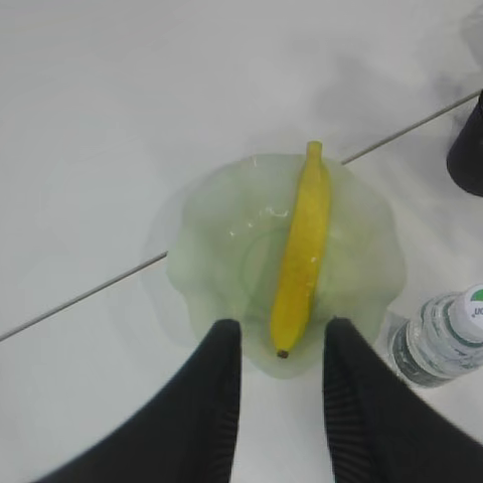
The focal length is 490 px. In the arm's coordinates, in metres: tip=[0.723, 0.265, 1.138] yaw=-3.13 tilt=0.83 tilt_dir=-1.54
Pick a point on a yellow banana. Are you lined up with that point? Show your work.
Yellow banana: at (309, 225)
Where the gripper would land, going straight down: (281, 439)
Offset right in the image ≈ 0.026 m
Offset up in the image ≈ 0.189 m
Image right, in the arm's axes = (cos(yaw), sin(yaw)) = (cos(-3.13), sin(-3.13)) = (-1.000, -0.012)
Image up, in the arm's axes = (-sin(yaw), cos(yaw)) = (0.012, -1.000)
Move = offset right · image right + offset up · image up = 0.026 · (-1.000, -0.012) + 0.189 · (0.012, -1.000) = (-0.024, -0.189) m
Goal = tip + move = (0.723, 0.265) + (-0.024, -0.189) = (0.699, 0.076) m
Distance to move = √((-0.024)² + (-0.189)²) = 0.191 m
Lined up (within 0.02 m)? 0.191 ≥ 0.02, so no
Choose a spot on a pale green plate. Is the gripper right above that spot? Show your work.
Pale green plate: at (224, 259)
Where the gripper would land, going straight down: (281, 439)
Offset right in the image ≈ -0.059 m
Offset up in the image ≈ 0.167 m
Image right, in the arm's axes = (cos(yaw), sin(yaw)) = (cos(-3.13), sin(-3.13)) = (-1.000, -0.012)
Image up, in the arm's axes = (-sin(yaw), cos(yaw)) = (0.012, -1.000)
Move = offset right · image right + offset up · image up = -0.059 · (-1.000, -0.012) + 0.167 · (0.012, -1.000) = (0.061, -0.166) m
Goal = tip + move = (0.723, 0.265) + (0.061, -0.166) = (0.784, 0.099) m
Distance to move = √(0.061² + (-0.166)²) = 0.177 m
Lined up (within 0.02 m)? 0.177 ≥ 0.02, so no
